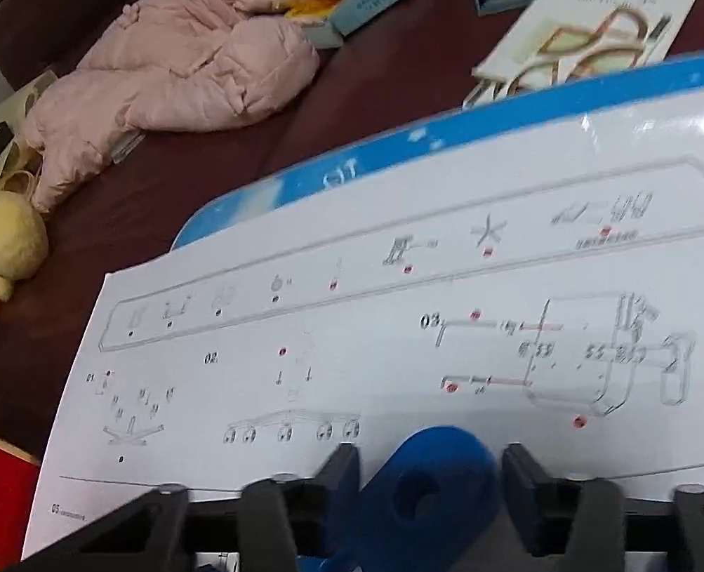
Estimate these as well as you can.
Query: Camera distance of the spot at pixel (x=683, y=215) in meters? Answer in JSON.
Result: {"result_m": 0.190}
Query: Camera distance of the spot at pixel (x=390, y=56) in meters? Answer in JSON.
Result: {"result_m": 0.497}
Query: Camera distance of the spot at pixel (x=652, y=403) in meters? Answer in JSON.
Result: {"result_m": 0.157}
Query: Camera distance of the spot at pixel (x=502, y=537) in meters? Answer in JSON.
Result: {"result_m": 0.139}
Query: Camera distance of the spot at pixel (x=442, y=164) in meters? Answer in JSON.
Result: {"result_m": 0.282}
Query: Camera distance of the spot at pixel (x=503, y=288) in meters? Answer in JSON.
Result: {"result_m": 0.218}
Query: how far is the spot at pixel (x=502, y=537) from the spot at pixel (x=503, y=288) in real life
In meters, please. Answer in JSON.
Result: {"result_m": 0.110}
